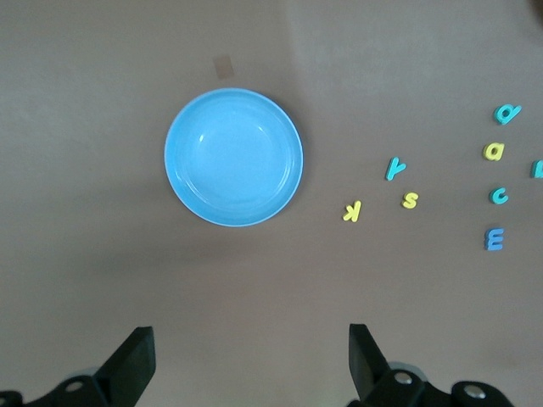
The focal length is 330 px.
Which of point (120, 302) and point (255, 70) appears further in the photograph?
point (120, 302)

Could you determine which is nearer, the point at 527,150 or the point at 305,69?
the point at 305,69

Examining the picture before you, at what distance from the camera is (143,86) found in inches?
18.32

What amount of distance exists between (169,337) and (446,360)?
1.645 ft

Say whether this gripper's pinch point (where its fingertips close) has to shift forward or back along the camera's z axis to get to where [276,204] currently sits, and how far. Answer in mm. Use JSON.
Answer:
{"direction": "forward", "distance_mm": 332}

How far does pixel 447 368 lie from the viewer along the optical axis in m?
0.598

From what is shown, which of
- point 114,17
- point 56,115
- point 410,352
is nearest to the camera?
point 114,17

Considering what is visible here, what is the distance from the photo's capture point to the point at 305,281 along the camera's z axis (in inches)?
21.56

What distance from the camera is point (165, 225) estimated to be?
0.520 m

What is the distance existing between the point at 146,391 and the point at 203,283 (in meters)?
0.252

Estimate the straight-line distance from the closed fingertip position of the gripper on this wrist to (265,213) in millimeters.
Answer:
340

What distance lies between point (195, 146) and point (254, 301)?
27.3 cm

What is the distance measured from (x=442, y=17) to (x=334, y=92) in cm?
17.4

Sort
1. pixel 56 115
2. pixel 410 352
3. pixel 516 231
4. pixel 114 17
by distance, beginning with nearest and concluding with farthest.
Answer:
pixel 114 17 < pixel 56 115 < pixel 516 231 < pixel 410 352

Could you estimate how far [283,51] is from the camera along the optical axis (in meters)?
0.455

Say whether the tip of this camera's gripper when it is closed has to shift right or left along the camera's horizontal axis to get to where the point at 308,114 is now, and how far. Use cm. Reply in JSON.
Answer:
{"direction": "right", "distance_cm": 6.0}

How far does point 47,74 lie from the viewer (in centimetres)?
45.9

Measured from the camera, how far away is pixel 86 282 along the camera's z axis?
21.45 inches

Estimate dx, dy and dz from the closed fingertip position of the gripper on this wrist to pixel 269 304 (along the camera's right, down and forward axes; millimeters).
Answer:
(2, 104, 395)

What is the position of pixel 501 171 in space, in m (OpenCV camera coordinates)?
(0.351, -0.055, 0.503)

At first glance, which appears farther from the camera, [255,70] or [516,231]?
[516,231]

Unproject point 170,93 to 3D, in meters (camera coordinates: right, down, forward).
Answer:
(-0.148, -0.162, 0.468)

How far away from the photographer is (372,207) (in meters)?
0.516

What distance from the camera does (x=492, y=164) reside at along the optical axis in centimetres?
49.9

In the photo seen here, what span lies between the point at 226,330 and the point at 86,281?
24.9 cm

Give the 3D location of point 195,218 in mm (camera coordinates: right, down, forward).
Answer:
(-124, 17, 517)

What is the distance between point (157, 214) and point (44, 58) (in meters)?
0.265
